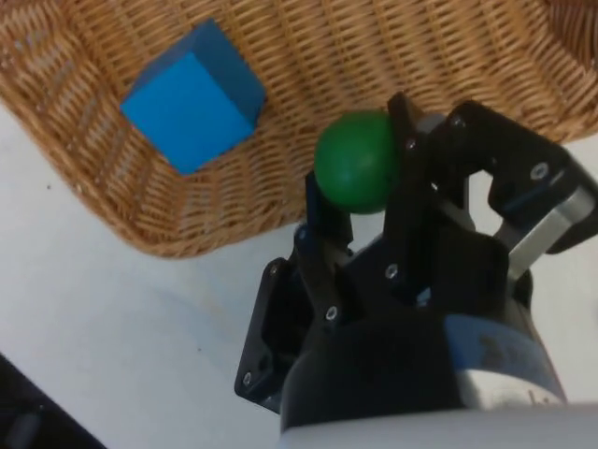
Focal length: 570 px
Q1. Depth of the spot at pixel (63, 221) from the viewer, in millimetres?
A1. 421 mm

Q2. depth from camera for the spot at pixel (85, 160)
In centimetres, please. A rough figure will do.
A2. 32 cm

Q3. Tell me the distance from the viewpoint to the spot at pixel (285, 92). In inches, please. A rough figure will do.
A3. 13 in

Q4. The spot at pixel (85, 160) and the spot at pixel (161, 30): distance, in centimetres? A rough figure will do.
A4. 8 cm

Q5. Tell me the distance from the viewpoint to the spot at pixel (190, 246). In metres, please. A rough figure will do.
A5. 0.35 m

